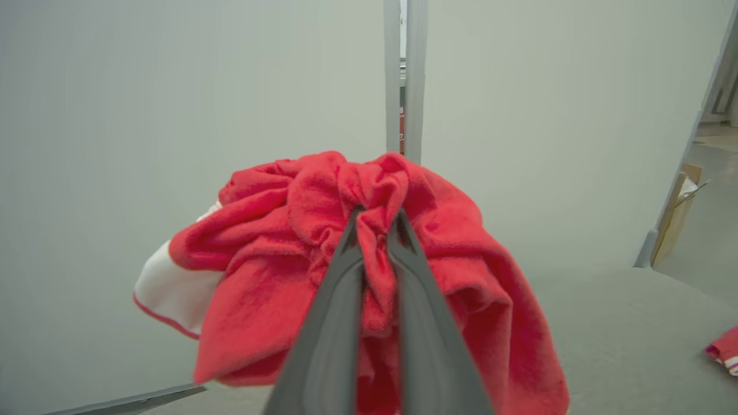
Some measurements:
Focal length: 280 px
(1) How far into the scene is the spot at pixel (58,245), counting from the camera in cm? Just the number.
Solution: 49.8
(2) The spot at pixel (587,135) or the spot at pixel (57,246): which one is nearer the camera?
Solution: spot at pixel (57,246)
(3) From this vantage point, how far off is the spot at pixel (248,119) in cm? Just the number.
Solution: 50.2
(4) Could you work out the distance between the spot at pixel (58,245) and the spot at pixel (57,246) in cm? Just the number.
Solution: 0.4
